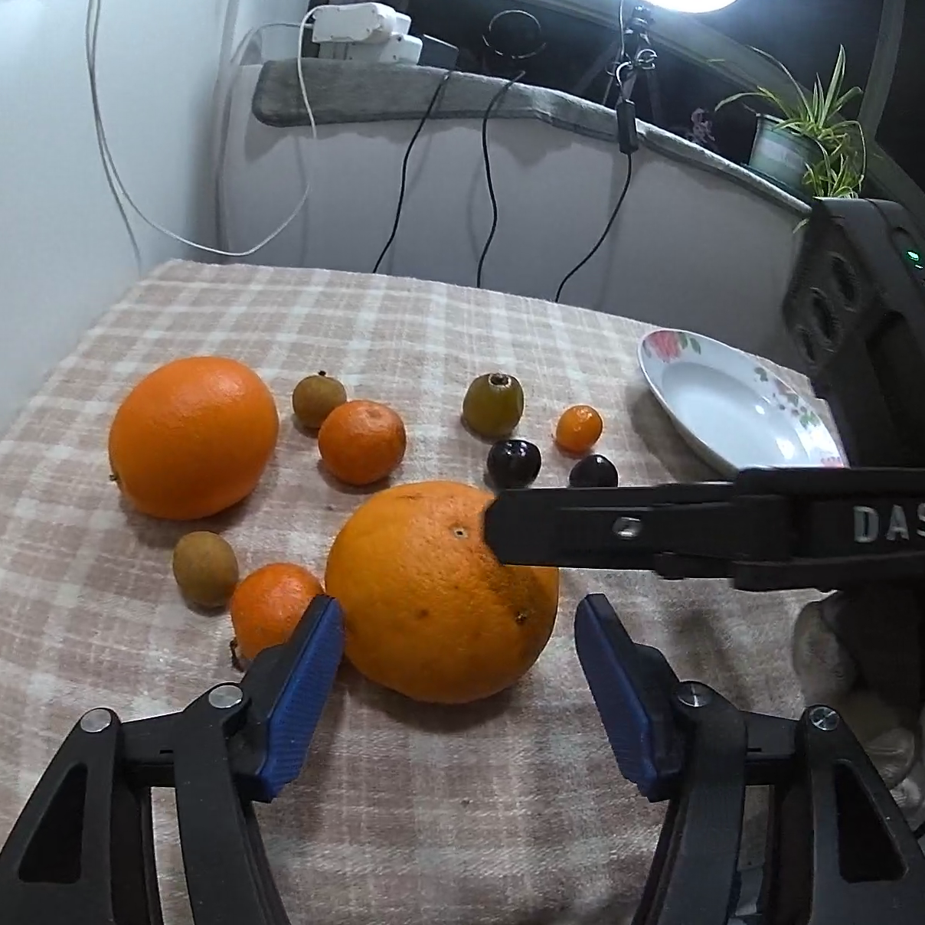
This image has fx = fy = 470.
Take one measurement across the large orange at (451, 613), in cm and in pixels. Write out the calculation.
Physical size ~ 6.8 cm
Edge pixels: (358, 510), (514, 682)
Apparent size = sqrt((514 - 358)**2 + (682 - 510)**2) = 232 px
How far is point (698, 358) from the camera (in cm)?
33.0
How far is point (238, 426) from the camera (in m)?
0.163
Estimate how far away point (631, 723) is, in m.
0.074
